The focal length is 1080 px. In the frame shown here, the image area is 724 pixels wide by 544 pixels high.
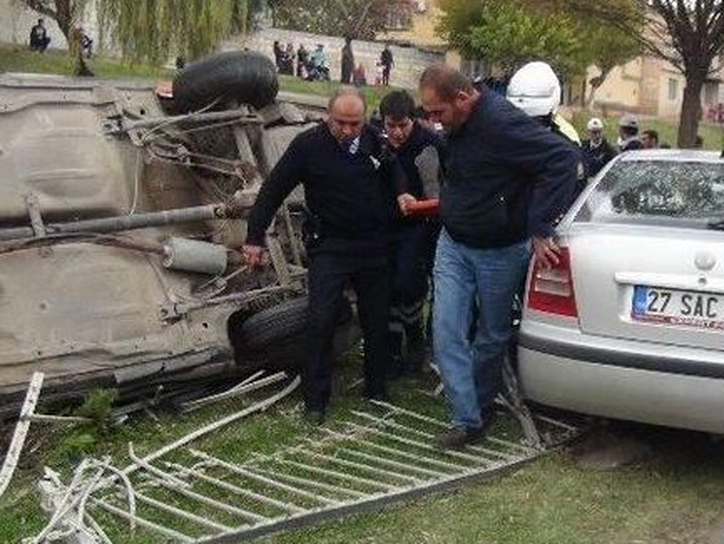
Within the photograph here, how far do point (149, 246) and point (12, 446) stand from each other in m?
1.23

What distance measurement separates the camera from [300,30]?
4459 centimetres

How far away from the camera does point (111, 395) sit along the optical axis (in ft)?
15.4

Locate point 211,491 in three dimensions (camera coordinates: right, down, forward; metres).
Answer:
(-0.58, 0.85, 4.22)

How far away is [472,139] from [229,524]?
6.10ft

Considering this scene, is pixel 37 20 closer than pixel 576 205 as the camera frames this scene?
No

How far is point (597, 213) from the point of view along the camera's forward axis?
464 centimetres

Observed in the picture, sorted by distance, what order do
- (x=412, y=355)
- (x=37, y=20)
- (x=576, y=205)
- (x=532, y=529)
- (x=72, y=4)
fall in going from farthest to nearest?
(x=37, y=20), (x=72, y=4), (x=412, y=355), (x=576, y=205), (x=532, y=529)

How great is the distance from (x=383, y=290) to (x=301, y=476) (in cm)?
122

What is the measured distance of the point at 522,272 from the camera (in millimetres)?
4696

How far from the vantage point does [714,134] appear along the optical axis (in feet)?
138

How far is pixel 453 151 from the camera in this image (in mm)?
4654

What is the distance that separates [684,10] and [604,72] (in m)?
28.7

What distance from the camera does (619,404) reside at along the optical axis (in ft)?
13.6

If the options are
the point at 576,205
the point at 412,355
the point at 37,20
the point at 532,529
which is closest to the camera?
the point at 532,529

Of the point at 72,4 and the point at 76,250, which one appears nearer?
the point at 76,250

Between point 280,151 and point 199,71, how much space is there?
635 mm

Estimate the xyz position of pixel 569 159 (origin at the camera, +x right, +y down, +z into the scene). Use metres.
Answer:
(0.86, -0.47, 4.48)

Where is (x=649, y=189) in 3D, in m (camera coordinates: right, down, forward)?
(1.30, -0.37, 4.87)

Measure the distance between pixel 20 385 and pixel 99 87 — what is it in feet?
6.50

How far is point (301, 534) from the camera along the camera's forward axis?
12.2ft

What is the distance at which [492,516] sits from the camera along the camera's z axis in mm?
3904

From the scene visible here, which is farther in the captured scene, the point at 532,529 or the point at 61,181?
the point at 61,181
